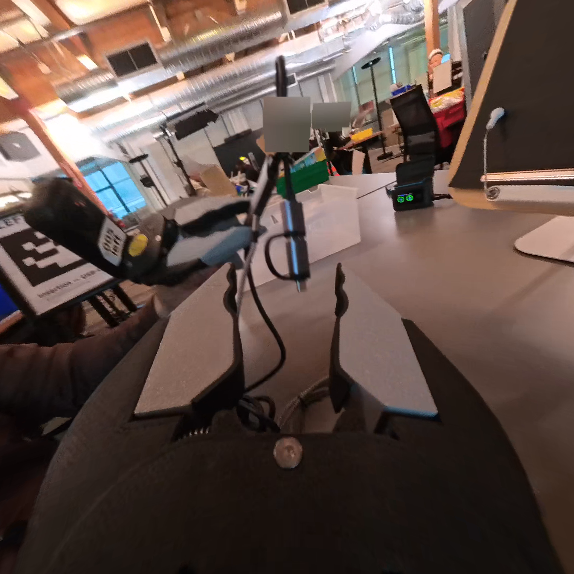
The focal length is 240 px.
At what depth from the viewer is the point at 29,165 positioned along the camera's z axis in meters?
4.677

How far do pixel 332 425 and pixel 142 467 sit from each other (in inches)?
7.17

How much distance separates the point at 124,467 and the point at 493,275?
0.356 meters

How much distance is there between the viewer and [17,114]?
3.687m

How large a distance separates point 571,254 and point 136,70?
4.956 meters

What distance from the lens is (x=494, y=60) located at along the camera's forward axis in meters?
0.260

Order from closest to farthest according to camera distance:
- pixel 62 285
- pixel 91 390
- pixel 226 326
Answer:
pixel 226 326 → pixel 91 390 → pixel 62 285

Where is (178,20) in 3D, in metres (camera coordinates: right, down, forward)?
(-1.709, -4.187, 3.787)

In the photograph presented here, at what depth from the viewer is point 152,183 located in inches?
193.83

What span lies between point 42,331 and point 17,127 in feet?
17.828

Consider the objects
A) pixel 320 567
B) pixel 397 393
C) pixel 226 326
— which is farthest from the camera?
pixel 226 326

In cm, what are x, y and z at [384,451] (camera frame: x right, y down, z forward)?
(2.0, 3.4, 5.0)

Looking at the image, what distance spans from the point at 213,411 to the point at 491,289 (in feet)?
1.016

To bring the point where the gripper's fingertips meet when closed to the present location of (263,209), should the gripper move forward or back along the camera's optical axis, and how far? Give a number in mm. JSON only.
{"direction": "forward", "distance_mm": 37}

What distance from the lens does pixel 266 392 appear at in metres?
0.251

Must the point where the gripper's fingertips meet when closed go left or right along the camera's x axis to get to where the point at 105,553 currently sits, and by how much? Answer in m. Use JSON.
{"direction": "left", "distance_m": 0.028}

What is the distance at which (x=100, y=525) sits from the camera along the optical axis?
4.0 centimetres

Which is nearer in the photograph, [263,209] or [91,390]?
[263,209]

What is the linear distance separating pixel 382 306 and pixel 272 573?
0.269 feet

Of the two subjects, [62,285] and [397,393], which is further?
[62,285]

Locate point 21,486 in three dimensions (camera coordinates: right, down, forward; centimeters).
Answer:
(-29.1, 21.9, 26.4)

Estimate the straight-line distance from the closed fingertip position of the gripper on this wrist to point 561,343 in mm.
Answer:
226

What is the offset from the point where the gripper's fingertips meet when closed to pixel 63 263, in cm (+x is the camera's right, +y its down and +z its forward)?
(-62.2, -5.0, 51.8)

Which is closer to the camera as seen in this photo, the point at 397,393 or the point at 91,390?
the point at 397,393

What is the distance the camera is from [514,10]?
0.800 feet

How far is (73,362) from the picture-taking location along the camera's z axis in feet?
1.236

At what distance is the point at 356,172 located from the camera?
416.7 cm
